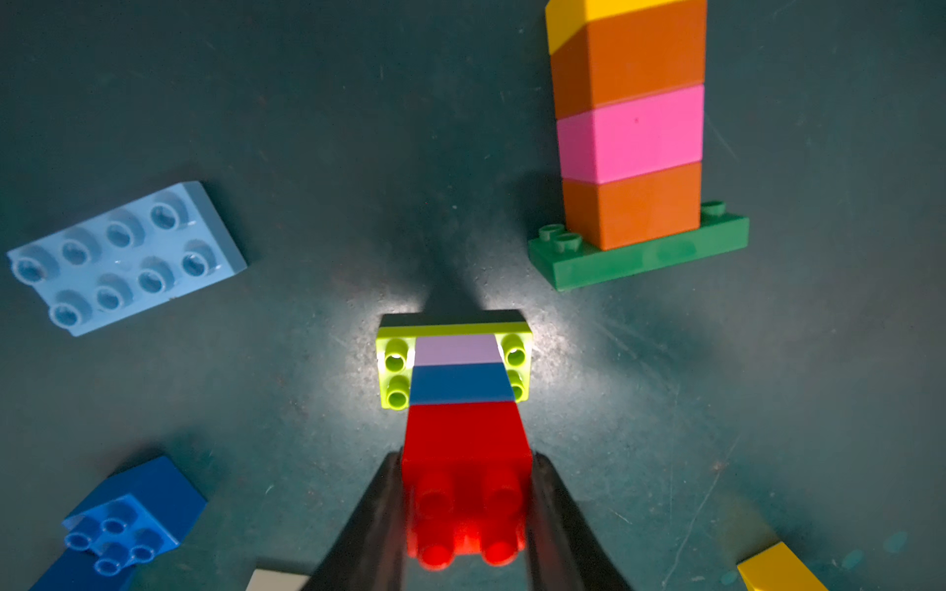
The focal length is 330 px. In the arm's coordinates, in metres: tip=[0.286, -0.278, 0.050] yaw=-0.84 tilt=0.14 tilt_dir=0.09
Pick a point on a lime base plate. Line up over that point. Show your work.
Lime base plate: at (394, 358)
Spot straight below the gripper: (460, 388)
Offset right in the image ~ -0.024 m
Offset up in the image ~ 0.017 m
Image right, in the arm's axes = (cos(yaw), sin(yaw)) = (cos(-0.84), sin(-0.84)) = (0.667, -0.745)
Image up, in the arm's axes = (-sin(yaw), cos(yaw)) = (0.745, 0.667)
Move = offset right * image right + offset up * image up = -0.024 * (0.667, -0.745) + 0.017 * (0.745, 0.667) = (-0.003, 0.029) m
Target = tip + move = (0.286, -0.278) + (-0.003, 0.029) = (0.283, -0.249) m
Length of the move = sqrt((-0.003)**2 + 0.029**2) = 0.029 m
Lined up already (within 0.02 m)? 0.029 >= 0.02, so no
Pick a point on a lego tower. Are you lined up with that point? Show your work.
Lego tower: at (460, 381)
Spot straight below the gripper: (460, 388)
Offset right in the image ~ -0.002 m
Offset up in the image ~ 0.025 m
Image right, in the arm's axes = (cos(yaw), sin(yaw)) = (cos(-0.84), sin(-0.84)) = (0.667, -0.745)
Image up, in the arm's axes = (-sin(yaw), cos(yaw)) = (0.745, 0.667)
Move = offset right * image right + offset up * image up = -0.002 * (0.667, -0.745) + 0.025 * (0.745, 0.667) = (0.017, 0.018) m
Target = tip + move = (0.286, -0.278) + (0.017, 0.018) = (0.303, -0.260) m
Length of the move = sqrt(0.017**2 + 0.018**2) = 0.025 m
Lined up (within 0.02 m)? 0.025 >= 0.02, so no
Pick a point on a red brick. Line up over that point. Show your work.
Red brick: at (465, 450)
Spot straight below the gripper: (460, 388)
Offset right in the image ~ -0.002 m
Offset up in the image ~ 0.025 m (as if seen from straight overhead; perspective puts the point's pixel below the landing spot)
Image right, in the arm's axes = (cos(yaw), sin(yaw)) = (cos(-0.84), sin(-0.84)) = (0.667, -0.745)
Image up, in the arm's axes = (-sin(yaw), cos(yaw)) = (0.745, 0.667)
Move = offset right * image right + offset up * image up = -0.002 * (0.667, -0.745) + 0.025 * (0.745, 0.667) = (0.017, 0.018) m
Target = tip + move = (0.286, -0.278) + (0.017, 0.018) = (0.303, -0.260) m
Length of the move = sqrt(0.017**2 + 0.018**2) = 0.025 m
Lined up already (within 0.02 m)? 0.025 >= 0.02, so no
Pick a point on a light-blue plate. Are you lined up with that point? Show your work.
Light-blue plate: at (122, 256)
Spot straight below the gripper: (460, 388)
Offset right in the image ~ -0.100 m
Offset up in the image ~ 0.055 m
Image right, in the arm's axes = (cos(yaw), sin(yaw)) = (cos(-0.84), sin(-0.84)) = (0.667, -0.745)
Image up, in the arm's axes = (-sin(yaw), cos(yaw)) = (0.745, 0.667)
Move = offset right * image right + offset up * image up = -0.100 * (0.667, -0.745) + 0.055 * (0.745, 0.667) = (-0.026, 0.111) m
Target = tip + move = (0.286, -0.278) + (-0.026, 0.111) = (0.260, -0.167) m
Length of the move = sqrt((-0.026)**2 + 0.111**2) = 0.114 m
Lined up (within 0.02 m)? 0.114 >= 0.02, so no
